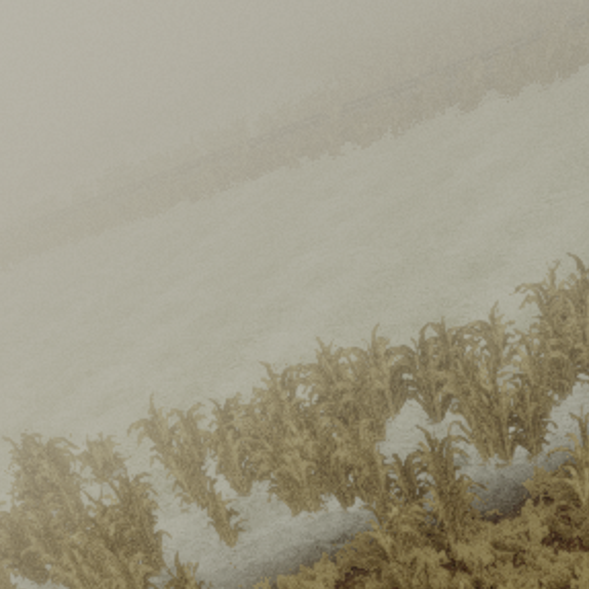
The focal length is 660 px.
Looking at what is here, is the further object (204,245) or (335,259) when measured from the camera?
(204,245)

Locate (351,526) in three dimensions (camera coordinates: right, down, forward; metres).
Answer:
(0.90, 3.64, 10.22)

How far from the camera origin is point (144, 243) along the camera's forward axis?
32959mm

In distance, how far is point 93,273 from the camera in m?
31.1

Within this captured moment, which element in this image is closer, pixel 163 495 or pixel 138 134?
pixel 163 495

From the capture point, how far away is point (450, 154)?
2803cm

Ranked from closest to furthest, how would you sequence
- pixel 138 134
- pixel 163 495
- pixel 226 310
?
pixel 163 495 < pixel 226 310 < pixel 138 134

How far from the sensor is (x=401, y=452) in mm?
11876

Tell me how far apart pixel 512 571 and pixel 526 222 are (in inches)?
544

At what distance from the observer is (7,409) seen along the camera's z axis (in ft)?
64.8

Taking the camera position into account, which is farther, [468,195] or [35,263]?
[35,263]

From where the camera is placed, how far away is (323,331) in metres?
18.0

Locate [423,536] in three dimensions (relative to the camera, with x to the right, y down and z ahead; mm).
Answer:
(1702, 3233, 8808)

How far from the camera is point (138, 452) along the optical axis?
14927 mm

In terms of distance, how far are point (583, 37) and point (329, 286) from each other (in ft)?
55.2

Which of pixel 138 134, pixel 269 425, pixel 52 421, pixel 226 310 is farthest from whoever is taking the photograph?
pixel 138 134

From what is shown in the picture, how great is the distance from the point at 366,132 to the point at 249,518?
78.3 feet

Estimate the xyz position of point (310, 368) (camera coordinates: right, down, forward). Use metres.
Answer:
(0.25, 1.39, 12.40)

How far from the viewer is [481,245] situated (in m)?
19.9

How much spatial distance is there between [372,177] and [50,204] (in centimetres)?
2451

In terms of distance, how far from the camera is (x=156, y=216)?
34867 millimetres
